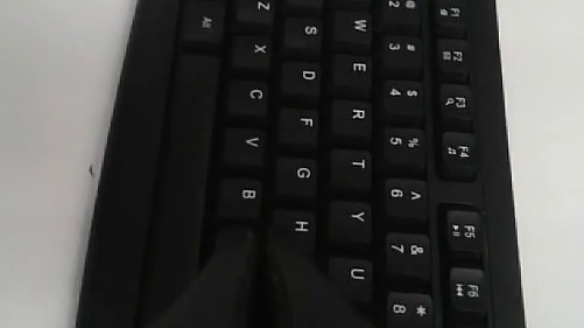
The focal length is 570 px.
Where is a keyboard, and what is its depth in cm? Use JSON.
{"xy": [311, 96], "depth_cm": 21.2}
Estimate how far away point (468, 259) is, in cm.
19.4
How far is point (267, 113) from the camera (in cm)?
21.0
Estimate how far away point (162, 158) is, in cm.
20.6
